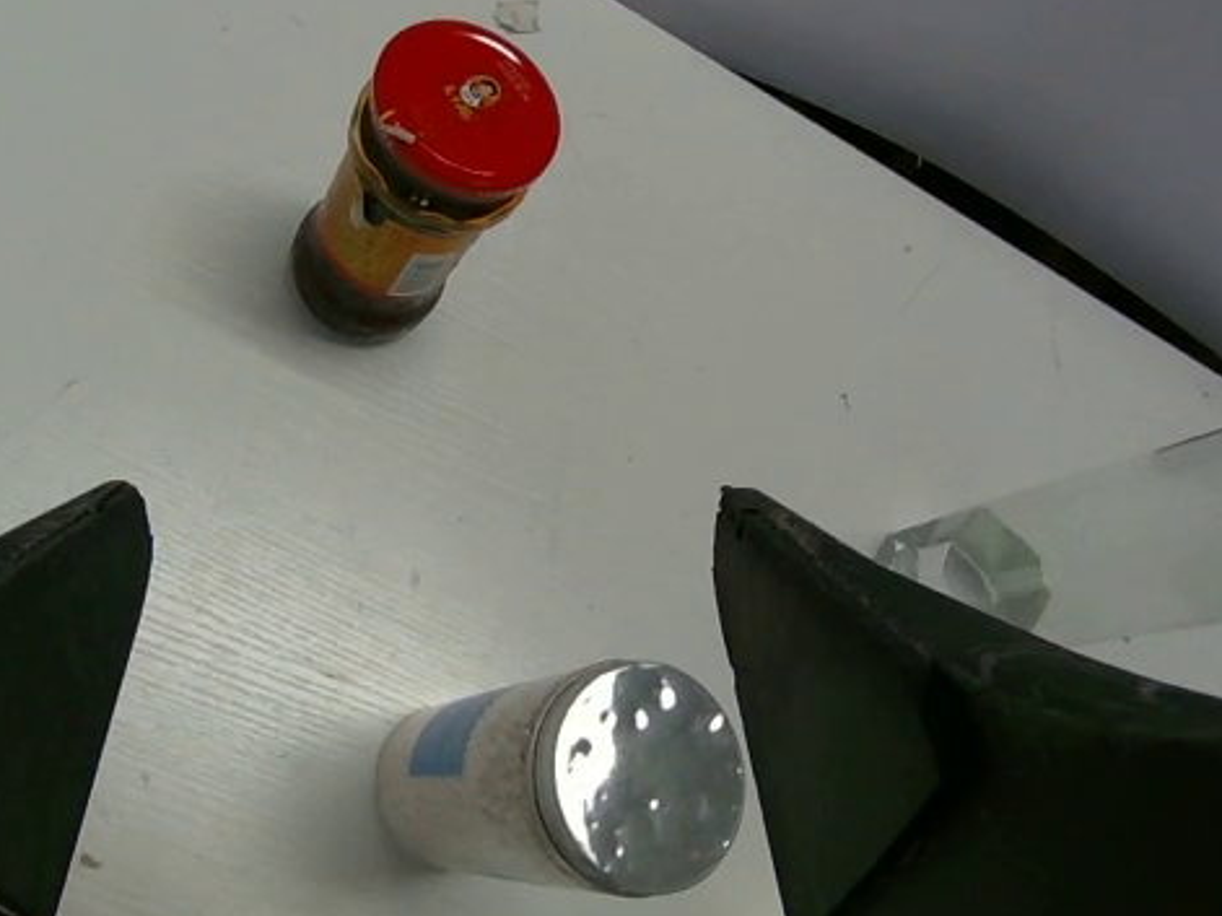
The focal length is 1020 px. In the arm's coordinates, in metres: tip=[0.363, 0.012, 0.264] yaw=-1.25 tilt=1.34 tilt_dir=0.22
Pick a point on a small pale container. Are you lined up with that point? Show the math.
Small pale container: pixel (590, 779)
Going straight down, the gripper lands at: (169, 715)
Offset right in the image: about 0.084 m
Offset up in the image: about -0.028 m
Image right, in the arm's axes = (cos(yaw), sin(yaw)) = (cos(-1.25), sin(-1.25)) = (0.315, -0.949)
Image up, in the arm's axes = (-sin(yaw), cos(yaw)) = (0.949, 0.315)
Move = offset right * image right + offset up * image up = 0.084 * (0.315, -0.949) + (-0.028) * (0.949, 0.315) = (0.000, -0.089) m
Goal = tip + move = (0.363, 0.012) + (0.000, -0.089) = (0.363, -0.077) m
Distance to move = sqrt(0.000^2 + (-0.089)^2) = 0.089 m
Lined up (within 0.02 m)? 0.089 >= 0.02, so no
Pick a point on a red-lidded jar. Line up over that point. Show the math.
Red-lidded jar: pixel (457, 125)
Going straight down, the gripper lands at: (169, 715)
Offset right in the image: about 0.049 m
Offset up in the image: about 0.169 m
Image right, in the arm's axes = (cos(yaw), sin(yaw)) = (cos(-1.25), sin(-1.25)) = (0.315, -0.949)
Image up, in the arm's axes = (-sin(yaw), cos(yaw)) = (0.949, 0.315)
Move = offset right * image right + offset up * image up = 0.049 * (0.315, -0.949) + 0.169 * (0.949, 0.315) = (0.176, 0.007) m
Goal = tip + move = (0.363, 0.012) + (0.176, 0.007) = (0.539, 0.019) m
Distance to move = sqrt(0.176^2 + 0.007^2) = 0.176 m
Already lined up (within 0.02 m)? 0.176 >= 0.02, so no
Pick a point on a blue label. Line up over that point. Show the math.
Blue label: pixel (439, 748)
Going straight down, the gripper lands at: (169, 715)
Offset right in the image: about 0.077 m
Offset up in the image: about -0.013 m
Image right, in the arm's axes = (cos(yaw), sin(yaw)) = (cos(-1.25), sin(-1.25)) = (0.315, -0.949)
Image up, in the arm's axes = (-sin(yaw), cos(yaw)) = (0.949, 0.315)
Move = offset right * image right + offset up * image up = 0.077 * (0.315, -0.949) + (-0.013) * (0.949, 0.315) = (0.012, -0.077) m
Goal = tip + move = (0.363, 0.012) + (0.012, -0.077) = (0.375, -0.065) m
Distance to move = sqrt(0.012^2 + (-0.077)^2) = 0.078 m
Already lined up (within 0.02 m)? 0.078 >= 0.02, so no
